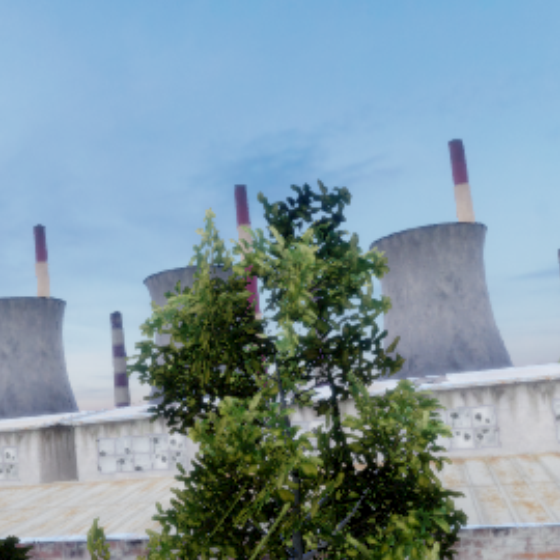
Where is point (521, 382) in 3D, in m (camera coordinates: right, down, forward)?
(11.27, 5.30, 33.23)

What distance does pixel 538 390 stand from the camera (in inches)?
1301

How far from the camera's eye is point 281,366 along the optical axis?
888cm

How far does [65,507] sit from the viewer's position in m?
16.3

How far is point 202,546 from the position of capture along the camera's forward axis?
21.0ft

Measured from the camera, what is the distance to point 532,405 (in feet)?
108

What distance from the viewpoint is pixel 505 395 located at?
33.3m

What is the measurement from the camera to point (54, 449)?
130ft

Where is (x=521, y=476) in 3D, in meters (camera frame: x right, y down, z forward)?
(5.22, 4.50, 15.09)

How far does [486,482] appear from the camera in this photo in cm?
1481

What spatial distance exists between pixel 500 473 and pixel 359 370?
854 cm

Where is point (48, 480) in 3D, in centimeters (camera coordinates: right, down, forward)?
(-1436, 1258, 3819)

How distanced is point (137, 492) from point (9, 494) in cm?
470

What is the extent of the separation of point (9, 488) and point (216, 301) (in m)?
15.9

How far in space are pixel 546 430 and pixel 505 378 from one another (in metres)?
3.00

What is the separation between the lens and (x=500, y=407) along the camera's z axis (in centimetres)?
3318
